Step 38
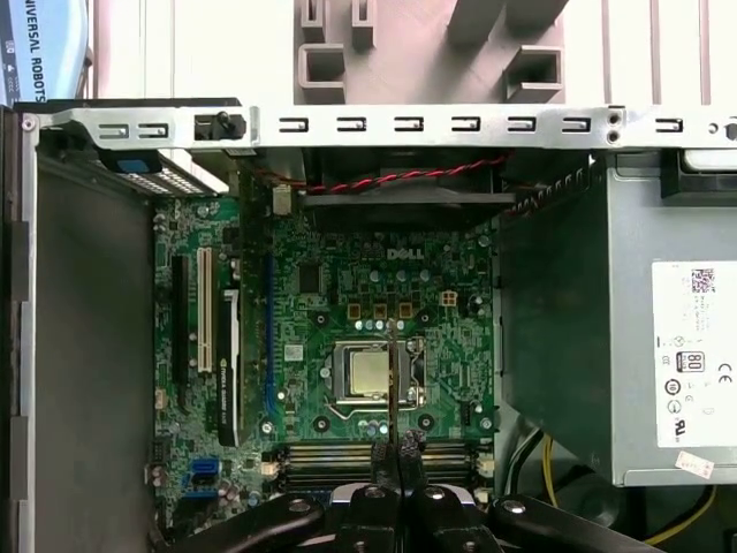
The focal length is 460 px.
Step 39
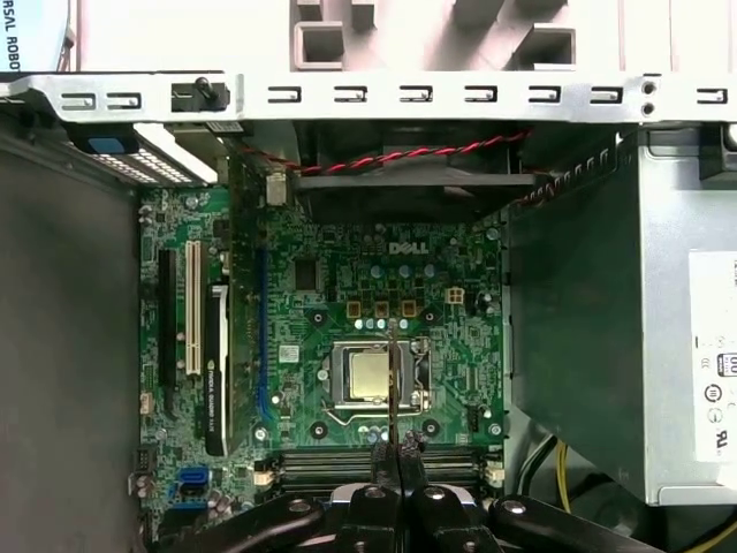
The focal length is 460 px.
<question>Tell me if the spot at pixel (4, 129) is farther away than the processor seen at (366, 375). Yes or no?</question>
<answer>No.</answer>
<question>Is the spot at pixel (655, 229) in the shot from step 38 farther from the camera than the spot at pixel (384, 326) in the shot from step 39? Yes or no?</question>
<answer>No.</answer>
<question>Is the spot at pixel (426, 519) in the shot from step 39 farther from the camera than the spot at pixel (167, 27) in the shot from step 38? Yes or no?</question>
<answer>No.</answer>
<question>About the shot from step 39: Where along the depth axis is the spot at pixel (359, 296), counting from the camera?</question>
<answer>0.307 meters.</answer>
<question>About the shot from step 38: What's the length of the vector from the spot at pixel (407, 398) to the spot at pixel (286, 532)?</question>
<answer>0.237 meters.</answer>
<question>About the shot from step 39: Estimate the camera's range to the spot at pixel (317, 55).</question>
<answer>0.304 meters.</answer>
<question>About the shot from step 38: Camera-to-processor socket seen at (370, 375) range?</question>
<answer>0.323 meters.</answer>
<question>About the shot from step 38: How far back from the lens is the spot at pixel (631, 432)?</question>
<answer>0.189 meters.</answer>
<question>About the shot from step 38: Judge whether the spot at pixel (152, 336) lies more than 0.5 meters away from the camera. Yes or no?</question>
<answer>No.</answer>
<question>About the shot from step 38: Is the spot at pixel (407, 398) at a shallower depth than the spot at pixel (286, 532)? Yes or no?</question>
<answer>No.</answer>
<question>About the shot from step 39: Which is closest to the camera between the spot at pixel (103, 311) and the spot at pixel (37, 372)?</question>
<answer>The spot at pixel (37, 372).</answer>
